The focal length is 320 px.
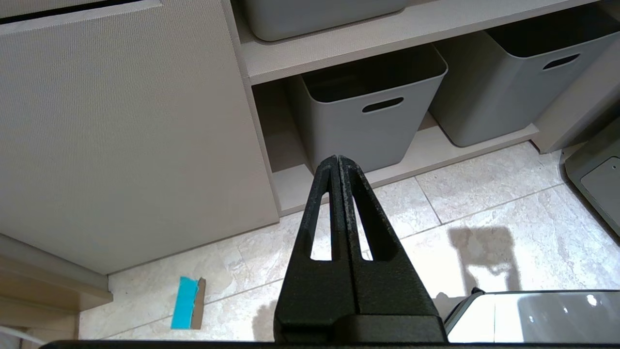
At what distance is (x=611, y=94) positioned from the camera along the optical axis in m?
0.659

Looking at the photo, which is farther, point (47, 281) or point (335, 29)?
point (47, 281)

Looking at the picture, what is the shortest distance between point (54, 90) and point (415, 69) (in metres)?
0.597

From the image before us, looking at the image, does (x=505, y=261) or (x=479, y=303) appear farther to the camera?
(x=505, y=261)

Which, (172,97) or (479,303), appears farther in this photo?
(479,303)

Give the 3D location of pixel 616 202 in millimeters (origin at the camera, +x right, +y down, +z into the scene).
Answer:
(685, 50, 695)

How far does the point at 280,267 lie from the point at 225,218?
17.6cm

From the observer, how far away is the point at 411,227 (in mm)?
760

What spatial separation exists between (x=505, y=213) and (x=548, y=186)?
150mm

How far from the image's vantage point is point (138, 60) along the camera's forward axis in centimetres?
32.4

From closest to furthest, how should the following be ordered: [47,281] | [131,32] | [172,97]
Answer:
[131,32], [172,97], [47,281]

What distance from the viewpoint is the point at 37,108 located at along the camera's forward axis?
331 mm

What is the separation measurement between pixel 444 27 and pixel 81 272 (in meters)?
0.784

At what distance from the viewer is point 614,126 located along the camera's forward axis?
2.206 ft

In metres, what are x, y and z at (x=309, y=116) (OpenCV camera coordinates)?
(-0.001, -0.117, 0.585)

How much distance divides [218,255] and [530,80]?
76.3 centimetres

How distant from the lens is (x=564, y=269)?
0.704 m

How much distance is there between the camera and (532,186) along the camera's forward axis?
2.642ft

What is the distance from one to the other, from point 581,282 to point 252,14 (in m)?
0.857

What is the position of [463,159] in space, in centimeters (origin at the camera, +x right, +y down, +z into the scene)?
(40.6, -5.3, 83.0)

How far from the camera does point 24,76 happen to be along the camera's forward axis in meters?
0.301

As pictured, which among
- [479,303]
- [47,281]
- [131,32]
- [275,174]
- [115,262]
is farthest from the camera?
[275,174]

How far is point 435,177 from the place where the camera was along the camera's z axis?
2.693 feet
